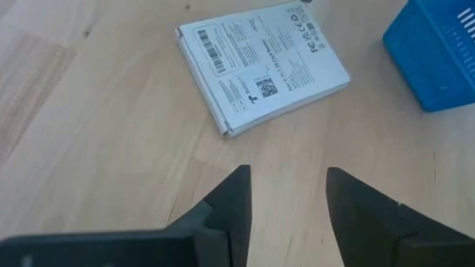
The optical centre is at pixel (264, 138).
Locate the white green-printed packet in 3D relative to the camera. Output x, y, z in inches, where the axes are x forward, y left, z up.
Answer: [8.4, 0.0, 2.1]
